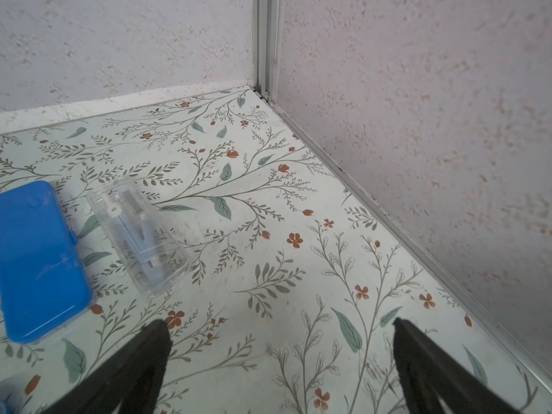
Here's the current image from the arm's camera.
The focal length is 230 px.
Prompt: Left of the end effector or right of it, where's the blue case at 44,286?
Response: left

Prompt: How much farther forward along the gripper's pointing direction is the blue case than the fingertips?
Response: 7.1 cm

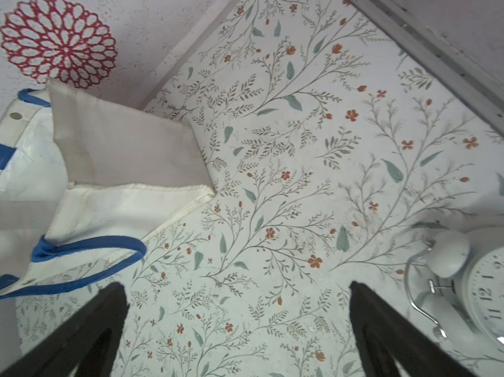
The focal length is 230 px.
Prompt: Left of the end effector or right of it, where's the blue handle at 44,251?
Response: left

Prompt: How much farther forward along the gripper's pointing direction is the white alarm clock than the fingertips?
Response: 9.1 cm

